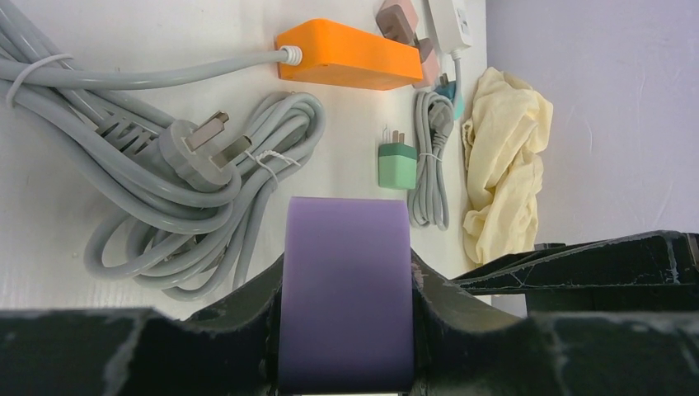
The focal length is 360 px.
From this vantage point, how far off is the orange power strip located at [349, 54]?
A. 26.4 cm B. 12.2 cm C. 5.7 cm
A
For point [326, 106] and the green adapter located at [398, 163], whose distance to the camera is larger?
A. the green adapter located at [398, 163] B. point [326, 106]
A
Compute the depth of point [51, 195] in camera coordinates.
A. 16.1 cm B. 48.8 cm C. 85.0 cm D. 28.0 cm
A
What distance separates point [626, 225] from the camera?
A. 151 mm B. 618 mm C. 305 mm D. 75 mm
B
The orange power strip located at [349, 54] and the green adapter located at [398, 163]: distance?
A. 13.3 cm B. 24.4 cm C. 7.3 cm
A
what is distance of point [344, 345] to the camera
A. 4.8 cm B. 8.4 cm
B
